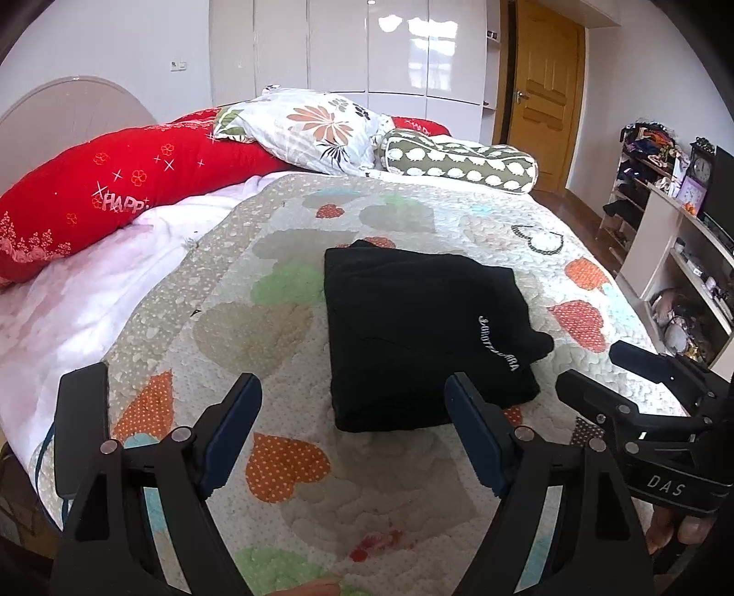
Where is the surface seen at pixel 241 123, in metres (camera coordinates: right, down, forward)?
(-0.269, -0.425, 0.546)

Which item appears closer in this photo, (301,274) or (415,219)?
(301,274)

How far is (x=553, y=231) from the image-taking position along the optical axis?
447mm

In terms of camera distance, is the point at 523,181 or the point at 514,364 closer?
the point at 514,364

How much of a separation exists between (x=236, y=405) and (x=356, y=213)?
0.41m

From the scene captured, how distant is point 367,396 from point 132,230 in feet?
2.16

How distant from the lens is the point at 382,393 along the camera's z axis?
0.17 m

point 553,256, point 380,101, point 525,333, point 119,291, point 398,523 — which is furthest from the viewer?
point 380,101

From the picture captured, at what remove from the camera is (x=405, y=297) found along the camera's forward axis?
23.9 cm

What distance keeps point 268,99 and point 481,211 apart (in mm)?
625

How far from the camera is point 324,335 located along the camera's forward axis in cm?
26.7

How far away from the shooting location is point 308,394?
0.22 metres

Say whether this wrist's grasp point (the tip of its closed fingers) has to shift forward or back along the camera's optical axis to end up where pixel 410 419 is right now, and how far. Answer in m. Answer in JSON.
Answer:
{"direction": "forward", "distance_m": 0.051}

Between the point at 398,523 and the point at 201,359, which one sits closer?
the point at 398,523

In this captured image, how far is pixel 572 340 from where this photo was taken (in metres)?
0.25

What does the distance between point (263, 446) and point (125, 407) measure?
0.15 m

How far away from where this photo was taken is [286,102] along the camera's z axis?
0.60 m

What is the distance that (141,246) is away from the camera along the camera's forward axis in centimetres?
43.7

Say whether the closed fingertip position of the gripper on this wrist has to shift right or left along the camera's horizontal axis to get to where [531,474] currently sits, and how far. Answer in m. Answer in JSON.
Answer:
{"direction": "right", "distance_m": 0.047}

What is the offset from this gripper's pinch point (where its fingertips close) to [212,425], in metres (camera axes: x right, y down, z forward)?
(-0.044, 0.004, -0.056)

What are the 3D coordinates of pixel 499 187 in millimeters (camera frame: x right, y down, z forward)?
(368, -282, 601)

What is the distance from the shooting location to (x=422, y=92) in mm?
1590

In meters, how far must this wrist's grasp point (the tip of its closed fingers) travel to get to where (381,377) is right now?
0.06

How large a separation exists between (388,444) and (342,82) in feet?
7.23

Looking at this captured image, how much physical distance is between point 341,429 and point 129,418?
197 mm

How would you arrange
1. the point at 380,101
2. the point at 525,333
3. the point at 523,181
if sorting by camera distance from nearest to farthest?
1. the point at 525,333
2. the point at 523,181
3. the point at 380,101

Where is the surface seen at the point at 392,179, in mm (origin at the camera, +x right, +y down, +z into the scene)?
(94, -288, 627)
